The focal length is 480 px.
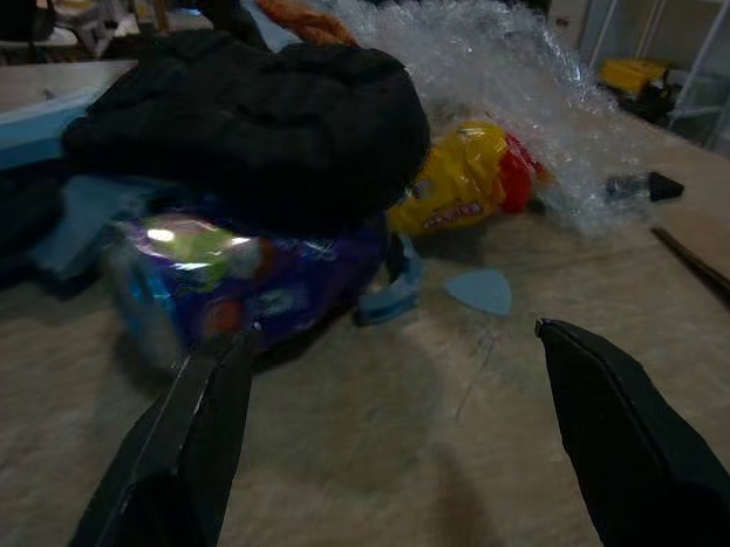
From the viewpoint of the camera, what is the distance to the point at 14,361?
0.182 metres

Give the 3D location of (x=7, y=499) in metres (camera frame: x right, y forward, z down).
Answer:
(-0.102, 0.137, 0.065)

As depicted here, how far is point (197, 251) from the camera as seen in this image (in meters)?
0.150

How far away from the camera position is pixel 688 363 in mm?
190

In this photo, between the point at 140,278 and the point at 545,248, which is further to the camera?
the point at 545,248

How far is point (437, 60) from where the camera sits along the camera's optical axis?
268 mm

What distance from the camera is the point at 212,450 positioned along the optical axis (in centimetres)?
7.7

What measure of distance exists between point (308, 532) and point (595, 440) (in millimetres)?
86

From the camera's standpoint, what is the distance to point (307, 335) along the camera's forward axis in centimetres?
19.4

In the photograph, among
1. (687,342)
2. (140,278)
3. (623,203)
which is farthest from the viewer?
(623,203)

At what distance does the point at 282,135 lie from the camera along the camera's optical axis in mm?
162

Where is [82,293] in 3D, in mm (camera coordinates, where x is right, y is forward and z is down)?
(-125, 210, 9)

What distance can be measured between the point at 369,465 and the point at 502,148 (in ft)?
0.482

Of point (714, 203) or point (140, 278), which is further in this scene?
point (714, 203)

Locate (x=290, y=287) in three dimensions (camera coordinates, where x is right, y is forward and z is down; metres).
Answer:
(-0.025, 0.158, 0.005)

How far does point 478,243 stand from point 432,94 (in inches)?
3.17

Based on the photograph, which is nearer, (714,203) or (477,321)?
(477,321)

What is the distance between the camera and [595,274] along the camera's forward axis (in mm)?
236

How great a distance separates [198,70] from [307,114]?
0.093m

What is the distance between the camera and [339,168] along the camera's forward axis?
0.151 meters

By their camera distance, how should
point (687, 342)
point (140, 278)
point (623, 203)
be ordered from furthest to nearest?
1. point (623, 203)
2. point (687, 342)
3. point (140, 278)

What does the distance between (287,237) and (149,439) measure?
0.327ft

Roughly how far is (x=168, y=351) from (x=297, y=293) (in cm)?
4.4
